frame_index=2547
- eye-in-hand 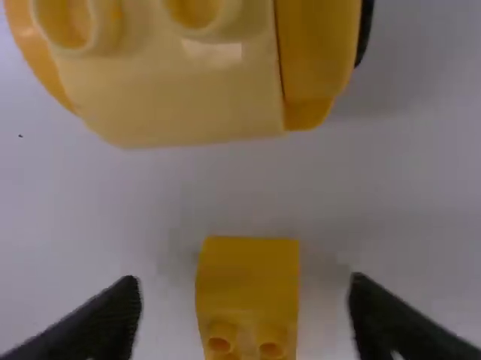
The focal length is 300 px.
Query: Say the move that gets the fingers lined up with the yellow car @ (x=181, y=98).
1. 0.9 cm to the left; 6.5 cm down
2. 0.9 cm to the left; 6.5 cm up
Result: 2. 0.9 cm to the left; 6.5 cm up
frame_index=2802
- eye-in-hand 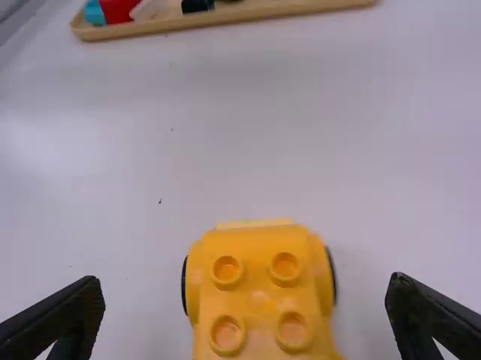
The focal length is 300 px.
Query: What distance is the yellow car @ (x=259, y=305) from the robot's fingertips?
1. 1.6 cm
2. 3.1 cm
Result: 1. 1.6 cm
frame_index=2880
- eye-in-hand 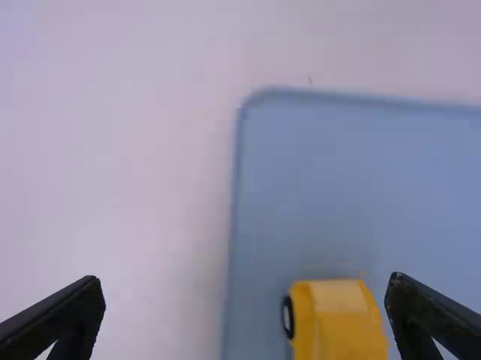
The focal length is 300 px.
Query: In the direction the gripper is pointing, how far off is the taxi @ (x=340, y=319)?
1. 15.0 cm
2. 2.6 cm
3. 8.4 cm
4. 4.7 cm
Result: 4. 4.7 cm
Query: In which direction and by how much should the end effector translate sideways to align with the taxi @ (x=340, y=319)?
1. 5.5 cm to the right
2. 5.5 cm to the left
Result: 1. 5.5 cm to the right
